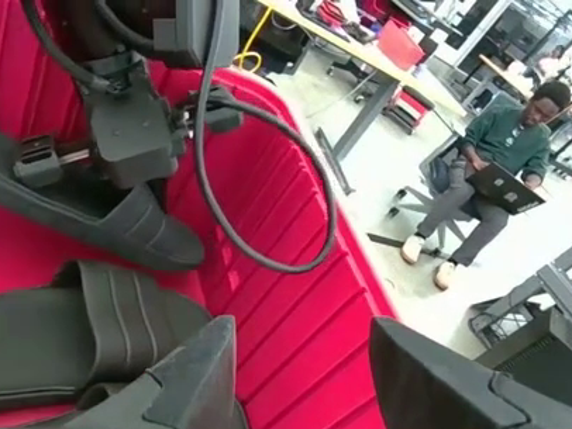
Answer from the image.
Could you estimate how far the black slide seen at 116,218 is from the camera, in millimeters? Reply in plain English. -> The camera sees the black slide seen at 116,218 at a depth of 380 mm.
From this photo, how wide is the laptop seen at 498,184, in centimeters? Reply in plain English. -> The real-world width of the laptop seen at 498,184 is close to 17.5 cm.
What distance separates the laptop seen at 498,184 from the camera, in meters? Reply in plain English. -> The range from the camera to the laptop seen at 498,184 is 2.488 m.
